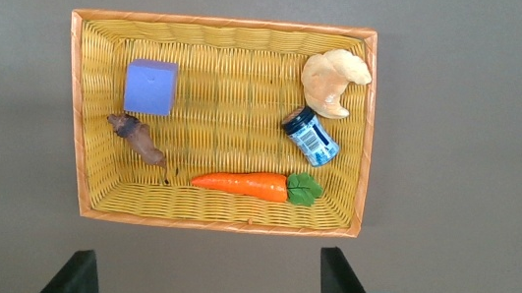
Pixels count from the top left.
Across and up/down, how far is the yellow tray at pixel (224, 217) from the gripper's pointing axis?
Move 0.1 cm left and 12.7 cm down.
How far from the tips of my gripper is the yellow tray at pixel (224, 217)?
I estimate 38.3 cm.
